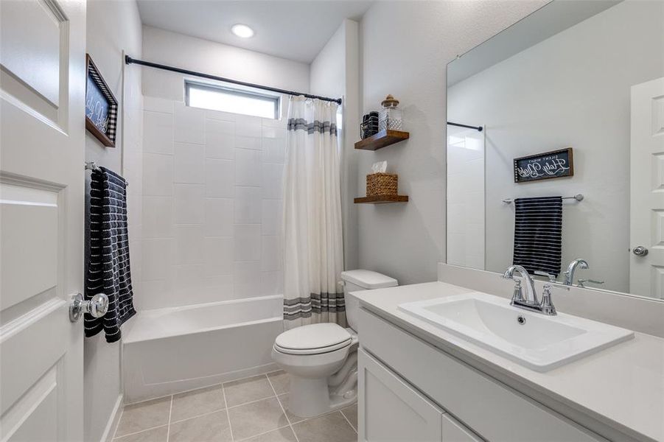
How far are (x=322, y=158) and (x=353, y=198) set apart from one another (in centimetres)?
42

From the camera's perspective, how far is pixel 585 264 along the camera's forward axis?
996 millimetres

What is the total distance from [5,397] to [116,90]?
1.87 meters

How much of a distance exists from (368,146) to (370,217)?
1.76ft

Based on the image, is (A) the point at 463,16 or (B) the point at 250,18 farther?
(B) the point at 250,18

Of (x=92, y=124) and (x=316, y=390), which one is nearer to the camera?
(x=92, y=124)

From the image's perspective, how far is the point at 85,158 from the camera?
124 cm

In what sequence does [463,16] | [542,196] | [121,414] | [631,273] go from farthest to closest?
[121,414]
[463,16]
[542,196]
[631,273]

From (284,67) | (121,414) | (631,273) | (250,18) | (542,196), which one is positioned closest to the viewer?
(631,273)

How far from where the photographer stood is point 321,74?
2754mm

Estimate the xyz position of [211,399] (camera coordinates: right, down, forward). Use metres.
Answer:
(-0.77, 1.14, 1.87)

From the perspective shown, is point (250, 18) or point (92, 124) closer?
point (92, 124)

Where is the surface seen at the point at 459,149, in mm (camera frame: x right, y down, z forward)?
(637, -355, 1463)

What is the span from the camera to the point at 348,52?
2307 millimetres

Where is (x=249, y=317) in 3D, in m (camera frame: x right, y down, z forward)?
(-0.74, 0.86, 2.63)

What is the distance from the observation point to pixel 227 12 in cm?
224

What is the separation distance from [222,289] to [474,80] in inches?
94.8

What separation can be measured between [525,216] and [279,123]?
225cm

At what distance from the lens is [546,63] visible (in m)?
1.11

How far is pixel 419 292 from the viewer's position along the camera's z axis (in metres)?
1.34

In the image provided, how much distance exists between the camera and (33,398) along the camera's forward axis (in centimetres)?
55

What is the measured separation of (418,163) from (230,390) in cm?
191

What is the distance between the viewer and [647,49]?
87 centimetres
